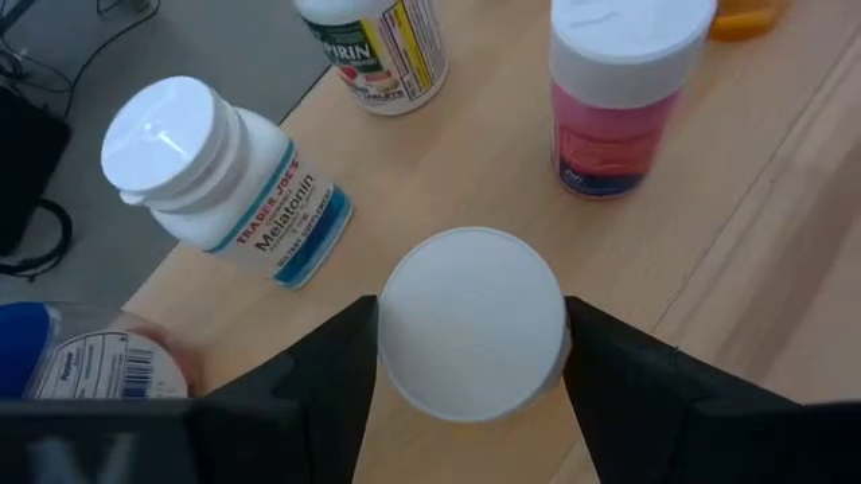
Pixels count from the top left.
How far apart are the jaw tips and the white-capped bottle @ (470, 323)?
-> 0.013m.
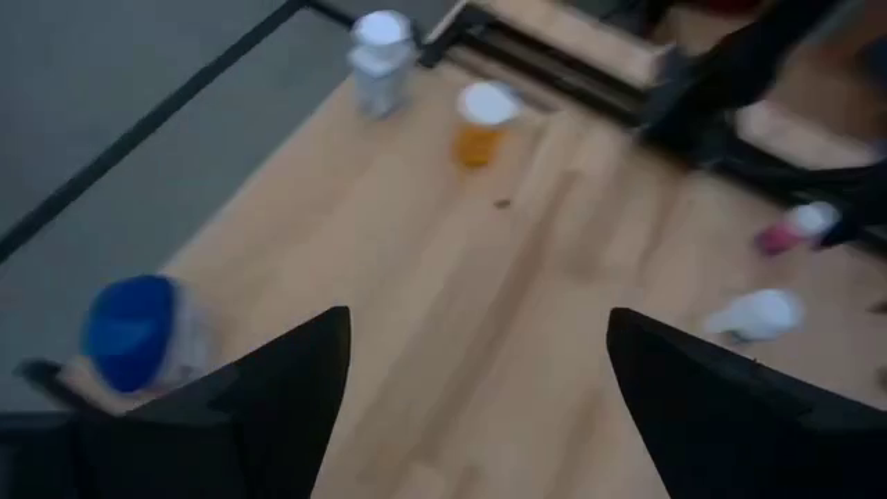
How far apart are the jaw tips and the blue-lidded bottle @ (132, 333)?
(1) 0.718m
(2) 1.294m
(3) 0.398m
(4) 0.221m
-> (4) 0.221m
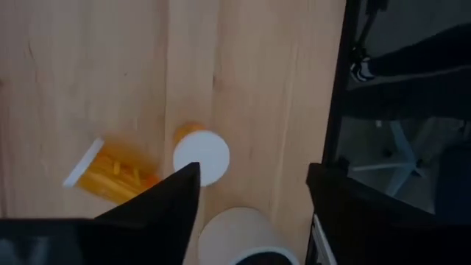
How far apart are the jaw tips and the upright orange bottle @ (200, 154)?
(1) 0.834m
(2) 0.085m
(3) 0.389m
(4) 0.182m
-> (2) 0.085m
